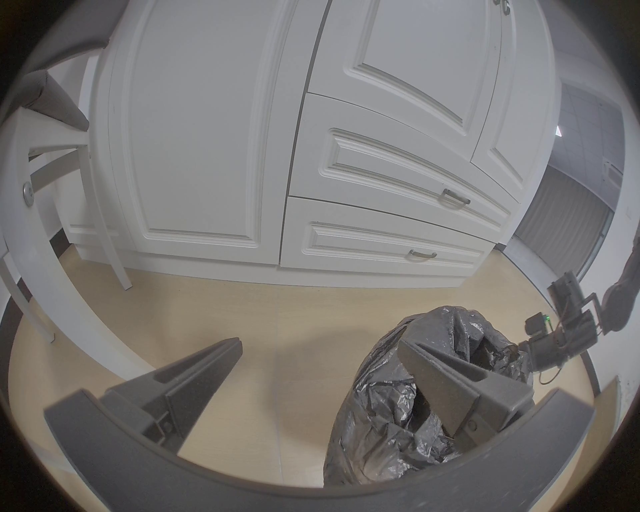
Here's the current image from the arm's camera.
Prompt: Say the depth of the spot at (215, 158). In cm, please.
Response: 24.9 centimetres

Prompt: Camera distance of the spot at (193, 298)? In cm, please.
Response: 37.7 centimetres

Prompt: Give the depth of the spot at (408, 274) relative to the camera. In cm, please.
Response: 53.3 centimetres

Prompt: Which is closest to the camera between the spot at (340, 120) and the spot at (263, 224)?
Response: the spot at (340, 120)

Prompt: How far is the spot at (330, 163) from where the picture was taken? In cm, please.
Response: 28.7 centimetres

